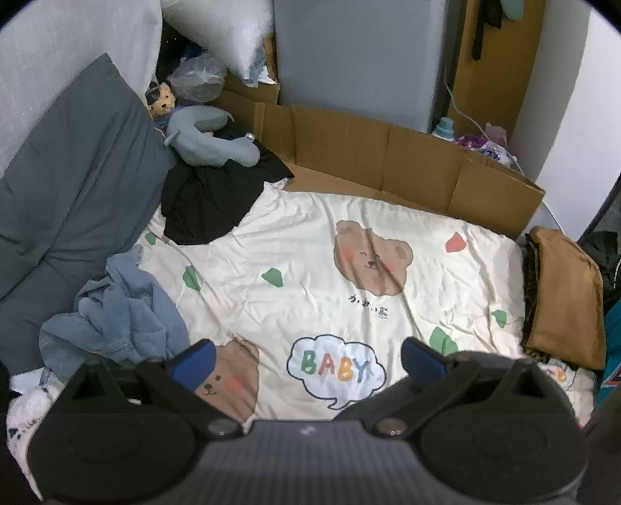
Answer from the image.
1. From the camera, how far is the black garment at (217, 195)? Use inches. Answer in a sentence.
In camera coordinates, the black garment at (217, 195) has a depth of 24.6 in.
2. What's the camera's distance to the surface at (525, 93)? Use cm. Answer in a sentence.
From the lens, the surface at (525, 93) is about 55.9 cm away.
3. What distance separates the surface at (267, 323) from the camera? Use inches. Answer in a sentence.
The surface at (267, 323) lies at roughly 20.2 in from the camera.
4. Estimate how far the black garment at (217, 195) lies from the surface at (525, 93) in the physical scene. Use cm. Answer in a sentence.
The vector from the surface at (525, 93) to the black garment at (217, 195) has a length of 92.6 cm.
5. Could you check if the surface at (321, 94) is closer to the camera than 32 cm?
Nope.
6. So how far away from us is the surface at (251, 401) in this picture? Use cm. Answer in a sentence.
From the viewpoint of this photo, the surface at (251, 401) is 42.4 cm away.
